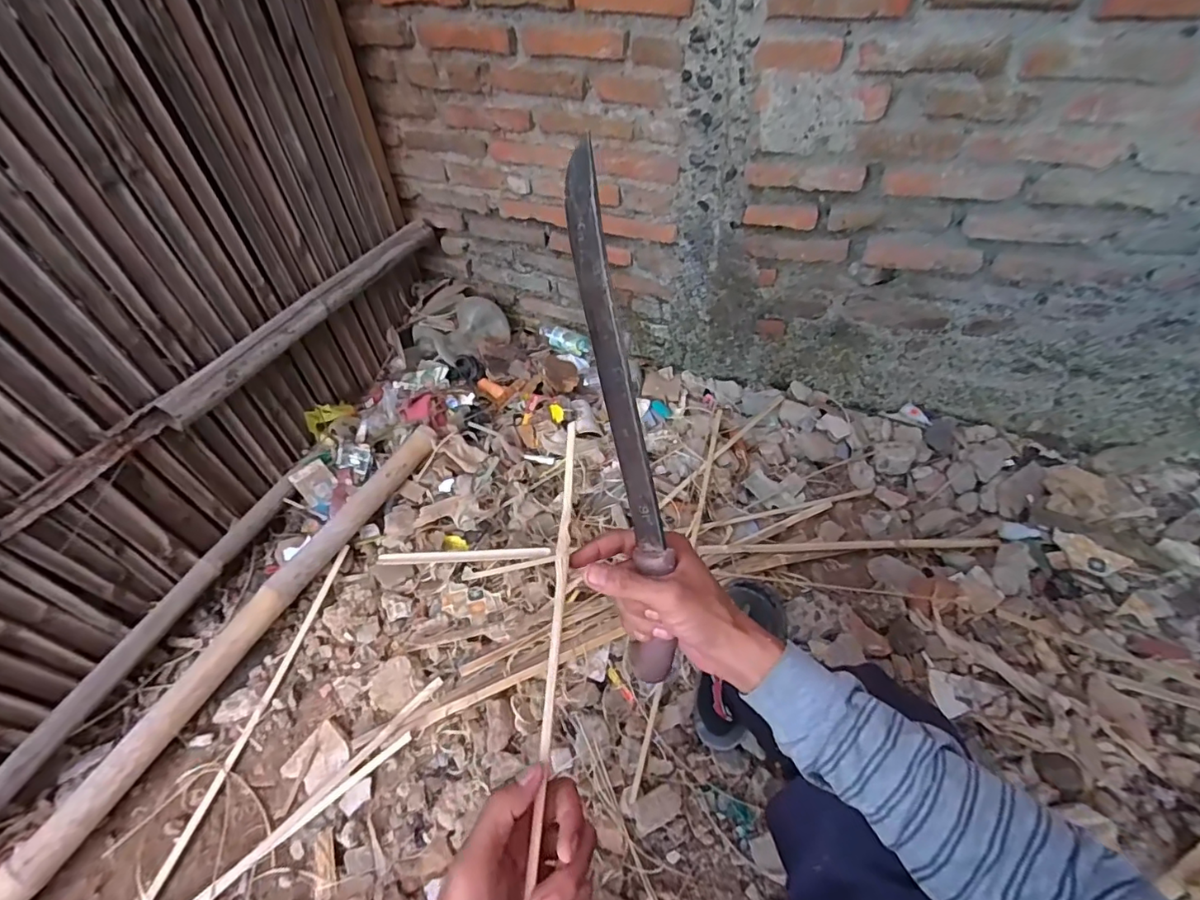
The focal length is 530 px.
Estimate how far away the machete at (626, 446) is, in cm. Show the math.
Edges: (585, 138), (661, 681)
True span ≈ 40.9 cm
Span in the image = √((661 − 585)² + (681 − 138)²) = 548 px
Distance from the camera = focal length × true span ÷ span in the image = 530 × 40.9 ÷ 548 = 39.6 cm
